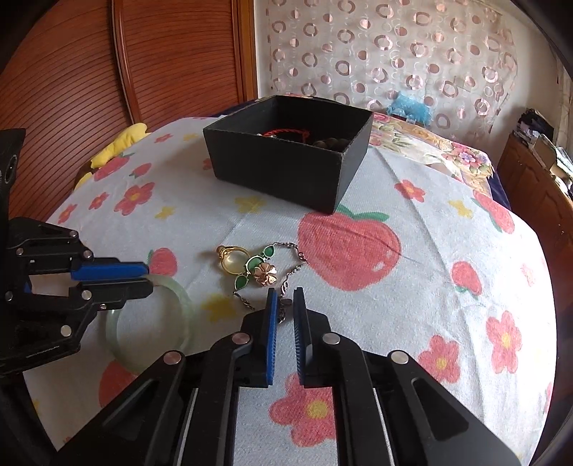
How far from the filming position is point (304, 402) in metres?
0.091

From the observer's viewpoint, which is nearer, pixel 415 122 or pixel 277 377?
pixel 277 377

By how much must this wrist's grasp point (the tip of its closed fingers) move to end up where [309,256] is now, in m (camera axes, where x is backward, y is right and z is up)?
(-0.019, 0.015, 0.026)

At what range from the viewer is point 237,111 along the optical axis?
0.635 ft

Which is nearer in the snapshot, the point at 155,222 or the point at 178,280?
the point at 178,280

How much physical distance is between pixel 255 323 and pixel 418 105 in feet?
6.710

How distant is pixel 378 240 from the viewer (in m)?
0.156

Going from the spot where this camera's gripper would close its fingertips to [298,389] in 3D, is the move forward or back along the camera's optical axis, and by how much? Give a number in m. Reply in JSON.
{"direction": "back", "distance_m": 0.034}

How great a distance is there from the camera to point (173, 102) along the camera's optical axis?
75.2 cm

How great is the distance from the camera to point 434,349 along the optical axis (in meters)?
0.101

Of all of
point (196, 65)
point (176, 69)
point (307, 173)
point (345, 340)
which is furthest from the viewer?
point (196, 65)

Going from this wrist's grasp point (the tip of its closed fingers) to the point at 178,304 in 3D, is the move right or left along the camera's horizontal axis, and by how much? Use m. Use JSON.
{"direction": "left", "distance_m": 0.070}

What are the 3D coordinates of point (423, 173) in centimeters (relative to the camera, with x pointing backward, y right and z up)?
(-21.7, 16.5, 8.1)

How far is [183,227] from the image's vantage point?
0.558ft

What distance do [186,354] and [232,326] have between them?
0.033 m

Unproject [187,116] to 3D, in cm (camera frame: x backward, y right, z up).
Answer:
(-86.9, -47.3, 60.5)

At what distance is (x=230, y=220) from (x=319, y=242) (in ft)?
0.239

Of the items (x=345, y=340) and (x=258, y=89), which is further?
(x=258, y=89)

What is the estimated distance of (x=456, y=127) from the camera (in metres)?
1.246

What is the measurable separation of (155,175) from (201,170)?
0.067 metres

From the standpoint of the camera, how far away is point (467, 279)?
5.06 inches

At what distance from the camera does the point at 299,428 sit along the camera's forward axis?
8.1cm

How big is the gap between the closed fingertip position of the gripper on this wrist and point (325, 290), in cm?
2.5

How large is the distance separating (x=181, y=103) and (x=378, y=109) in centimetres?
161.2

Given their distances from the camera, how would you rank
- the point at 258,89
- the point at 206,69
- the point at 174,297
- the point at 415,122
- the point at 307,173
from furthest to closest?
the point at 258,89 → the point at 415,122 → the point at 206,69 → the point at 307,173 → the point at 174,297

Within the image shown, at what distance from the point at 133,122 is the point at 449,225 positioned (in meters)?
1.006

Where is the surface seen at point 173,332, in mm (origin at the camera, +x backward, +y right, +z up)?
(-114, -69, -55)
